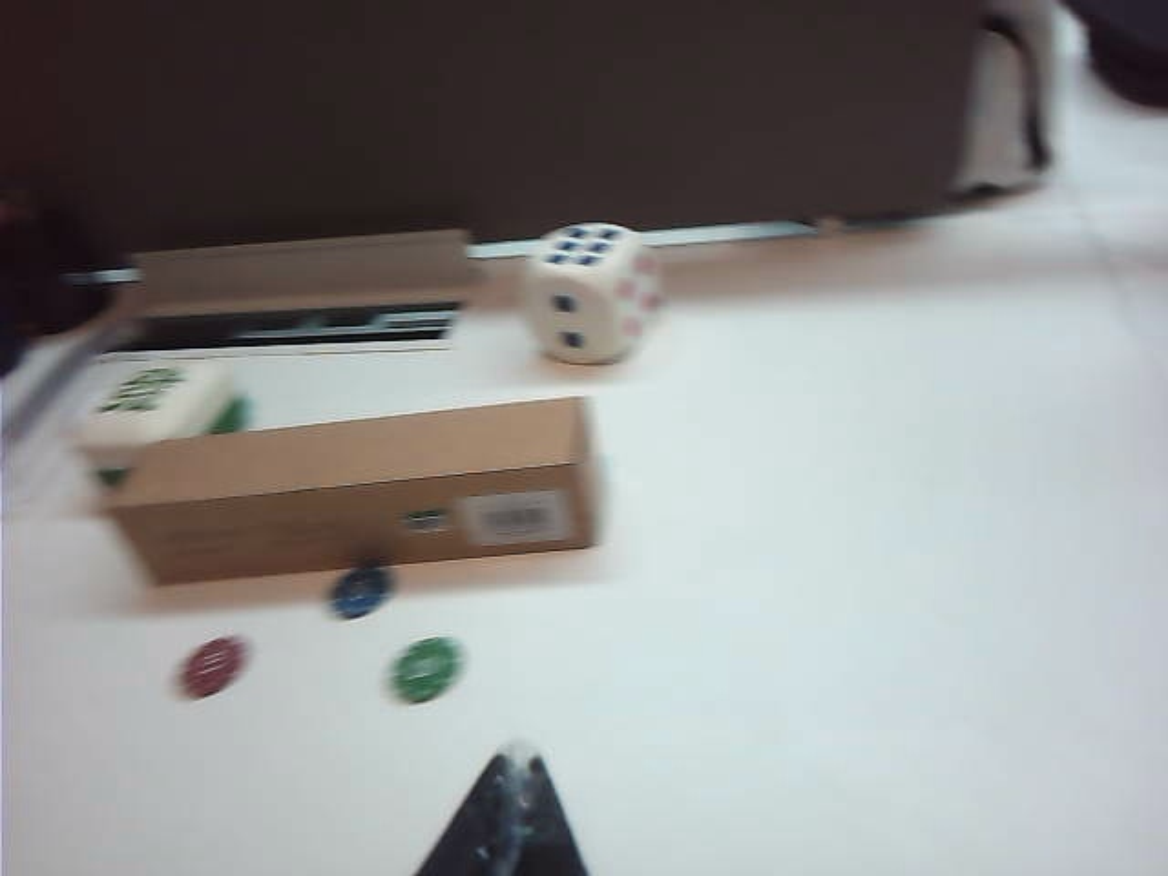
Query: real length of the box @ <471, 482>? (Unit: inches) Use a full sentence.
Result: The maximum extent of the box @ <471, 482> is roughly 11.4 inches.
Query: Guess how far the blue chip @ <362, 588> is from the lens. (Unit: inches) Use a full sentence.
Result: Along the camera's viewing axis, the blue chip @ <362, 588> is 19.7 inches out.
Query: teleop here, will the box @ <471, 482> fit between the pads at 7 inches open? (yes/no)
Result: Yes.
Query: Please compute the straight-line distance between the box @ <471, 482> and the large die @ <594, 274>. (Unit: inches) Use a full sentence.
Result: The estimated distance from the large die @ <594, 274> to the box @ <471, 482> is 8.0 inches.
